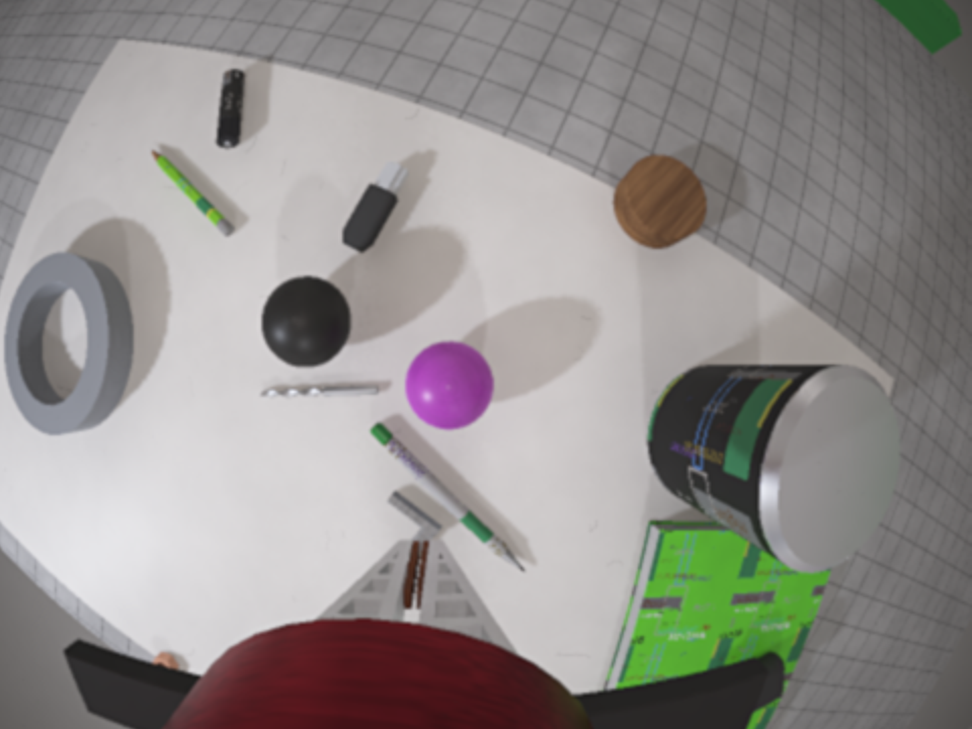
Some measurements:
The side offset from the fingertips to the can seen at (x=780, y=454) works out to 4.3 inches to the right.
The side-to-side move that centers the gripper on the book is 6.1 inches to the right.
The side-to-side move that centers the gripper on the ball seen at (x=306, y=320) is 2.0 inches to the left.
Along its own axes, the gripper should go toward the point at (x=782, y=318) by 7.9 inches to the right and 3.3 inches up.
The distance between the lens and the book is 8.3 inches.
